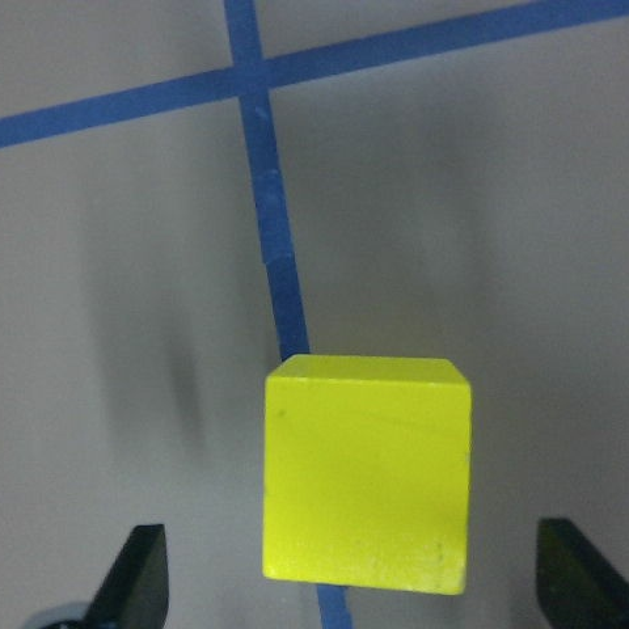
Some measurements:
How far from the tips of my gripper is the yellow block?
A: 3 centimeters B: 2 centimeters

A

